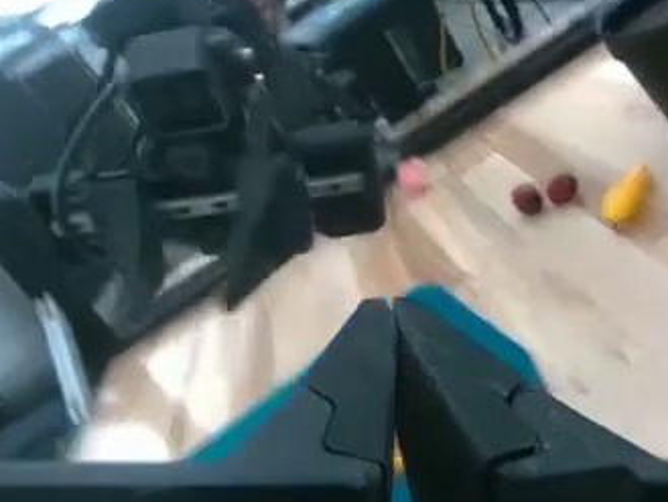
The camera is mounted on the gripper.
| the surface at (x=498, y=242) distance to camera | 0.507 m |
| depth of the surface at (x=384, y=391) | 0.073 m |
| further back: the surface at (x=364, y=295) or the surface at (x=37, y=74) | The surface at (x=37, y=74) |
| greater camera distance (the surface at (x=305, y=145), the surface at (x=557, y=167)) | The surface at (x=557, y=167) |
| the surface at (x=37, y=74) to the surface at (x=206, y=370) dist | 3.756 m |
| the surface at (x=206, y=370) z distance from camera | 0.619 m |
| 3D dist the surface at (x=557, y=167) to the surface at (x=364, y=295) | 0.193 m |
